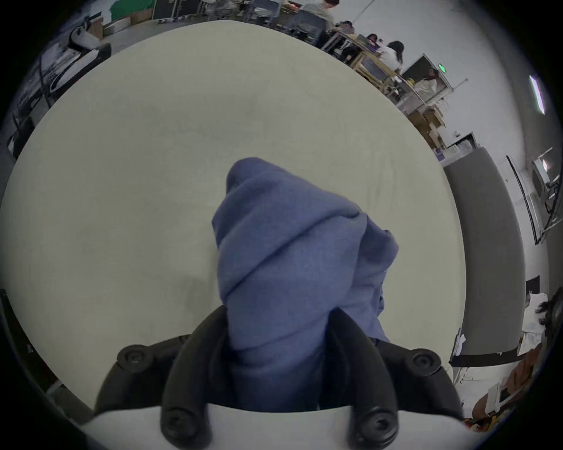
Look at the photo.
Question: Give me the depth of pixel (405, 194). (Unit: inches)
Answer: I'd estimate 12.5 inches.

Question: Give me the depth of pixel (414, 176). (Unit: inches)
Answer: I'd estimate 15.4 inches.

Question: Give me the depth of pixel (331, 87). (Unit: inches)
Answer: I'd estimate 13.5 inches.

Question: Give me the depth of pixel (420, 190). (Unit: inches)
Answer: I'd estimate 15.1 inches.

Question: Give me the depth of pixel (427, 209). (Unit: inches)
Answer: I'd estimate 14.7 inches.

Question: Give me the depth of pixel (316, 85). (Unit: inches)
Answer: I'd estimate 12.3 inches.

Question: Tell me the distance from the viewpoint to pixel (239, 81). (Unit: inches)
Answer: Looks like 9.5 inches.

